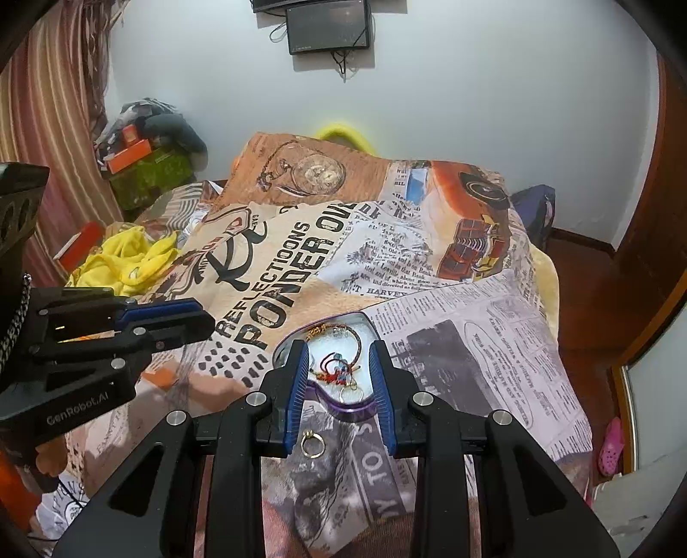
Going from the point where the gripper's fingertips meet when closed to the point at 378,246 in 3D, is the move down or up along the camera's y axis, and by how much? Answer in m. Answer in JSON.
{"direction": "up", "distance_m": 0.088}

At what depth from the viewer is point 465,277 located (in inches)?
13.23

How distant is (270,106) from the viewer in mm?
1198

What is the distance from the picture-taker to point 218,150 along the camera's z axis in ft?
4.722

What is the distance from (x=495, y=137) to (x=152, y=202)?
1777 millimetres

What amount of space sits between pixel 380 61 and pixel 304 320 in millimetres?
1304

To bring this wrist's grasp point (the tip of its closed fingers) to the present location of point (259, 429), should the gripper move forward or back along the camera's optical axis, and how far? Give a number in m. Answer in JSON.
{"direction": "back", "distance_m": 0.062}

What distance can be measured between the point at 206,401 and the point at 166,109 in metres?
1.781

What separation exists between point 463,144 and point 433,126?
0.605ft

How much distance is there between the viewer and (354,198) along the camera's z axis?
21.75 inches

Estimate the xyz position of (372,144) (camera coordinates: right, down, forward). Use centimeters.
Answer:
(20.1, -74.0, 126.6)

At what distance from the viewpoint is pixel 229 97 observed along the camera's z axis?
3.843ft

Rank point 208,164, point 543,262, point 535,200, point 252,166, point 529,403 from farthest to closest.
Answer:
point 208,164, point 535,200, point 252,166, point 543,262, point 529,403

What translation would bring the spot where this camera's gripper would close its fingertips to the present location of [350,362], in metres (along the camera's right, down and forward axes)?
(0.013, 0.031, 0.092)

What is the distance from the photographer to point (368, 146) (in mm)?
1262

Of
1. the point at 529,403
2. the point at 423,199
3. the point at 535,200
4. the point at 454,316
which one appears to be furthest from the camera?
the point at 535,200

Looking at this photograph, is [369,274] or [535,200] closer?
[369,274]

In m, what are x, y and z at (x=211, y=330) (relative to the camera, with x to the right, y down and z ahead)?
(-0.073, 0.028, 0.144)

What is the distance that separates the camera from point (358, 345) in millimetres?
233

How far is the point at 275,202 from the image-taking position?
53.3 cm

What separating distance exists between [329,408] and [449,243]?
30.6 cm

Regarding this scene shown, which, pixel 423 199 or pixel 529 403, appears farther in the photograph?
pixel 423 199

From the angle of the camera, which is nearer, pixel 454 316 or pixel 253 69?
pixel 454 316

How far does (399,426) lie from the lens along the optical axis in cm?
6.7

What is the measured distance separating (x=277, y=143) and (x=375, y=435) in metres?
0.692

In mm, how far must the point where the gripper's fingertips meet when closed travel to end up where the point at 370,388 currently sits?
86

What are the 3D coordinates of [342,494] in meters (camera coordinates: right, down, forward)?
(0.006, 0.157, 0.152)
